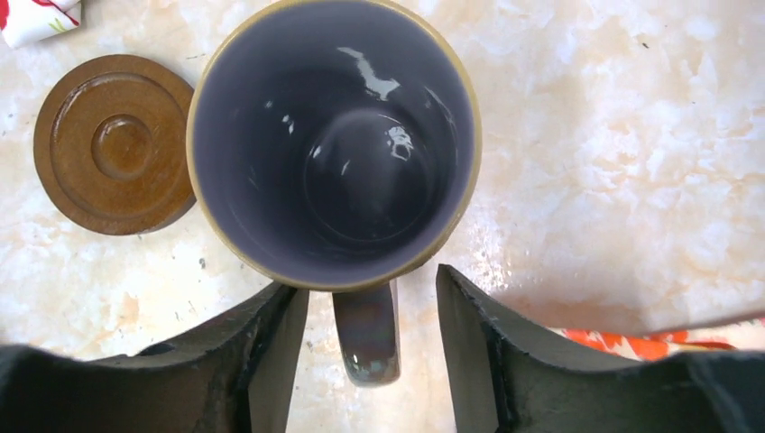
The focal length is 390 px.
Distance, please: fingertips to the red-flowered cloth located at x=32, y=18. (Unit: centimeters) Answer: 25.4 cm.
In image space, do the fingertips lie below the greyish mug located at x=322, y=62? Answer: Yep.
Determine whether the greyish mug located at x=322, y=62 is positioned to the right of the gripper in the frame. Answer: Nope.
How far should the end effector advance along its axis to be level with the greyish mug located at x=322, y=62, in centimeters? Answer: 5.1 cm.
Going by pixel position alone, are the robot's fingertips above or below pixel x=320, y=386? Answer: Above.
